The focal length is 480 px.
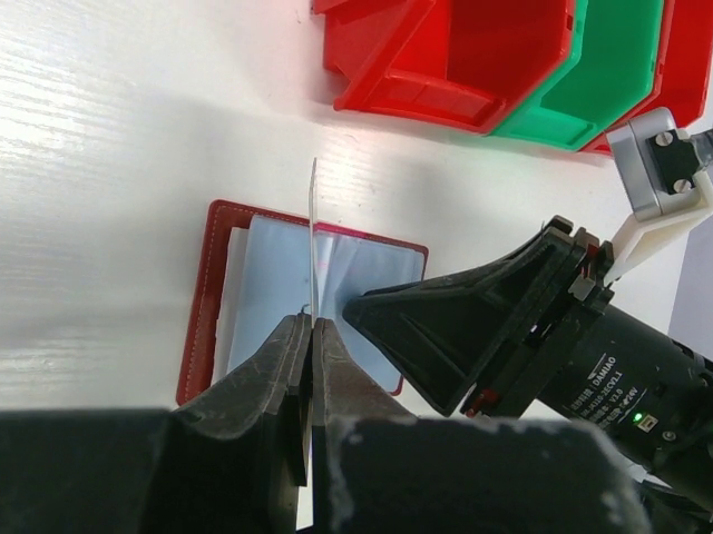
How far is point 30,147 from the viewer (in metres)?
0.175

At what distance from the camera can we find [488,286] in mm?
223

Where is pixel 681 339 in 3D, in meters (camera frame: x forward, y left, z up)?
(0.734, -0.478, -0.108)

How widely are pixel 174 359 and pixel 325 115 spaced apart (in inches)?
5.93

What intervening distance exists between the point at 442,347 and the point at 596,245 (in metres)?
0.083

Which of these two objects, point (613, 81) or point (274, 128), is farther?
point (613, 81)

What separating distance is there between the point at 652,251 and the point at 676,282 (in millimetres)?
614

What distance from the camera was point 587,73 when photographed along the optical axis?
0.372 meters

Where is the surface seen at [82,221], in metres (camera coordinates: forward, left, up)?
(0.191, 0.112, 0.018)

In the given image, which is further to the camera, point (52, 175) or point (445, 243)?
point (445, 243)

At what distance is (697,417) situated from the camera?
7.85 inches

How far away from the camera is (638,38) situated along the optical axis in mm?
345

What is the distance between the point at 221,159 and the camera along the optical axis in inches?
8.95

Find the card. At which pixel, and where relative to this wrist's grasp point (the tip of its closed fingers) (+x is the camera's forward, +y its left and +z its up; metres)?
[312, 239], offset (0.109, 0.010, 0.033)

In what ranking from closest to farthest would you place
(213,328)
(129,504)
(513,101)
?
(129,504) < (213,328) < (513,101)

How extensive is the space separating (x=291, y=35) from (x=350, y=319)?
0.152 meters

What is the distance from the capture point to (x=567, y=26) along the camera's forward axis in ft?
0.865

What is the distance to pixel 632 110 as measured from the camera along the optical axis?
0.361m
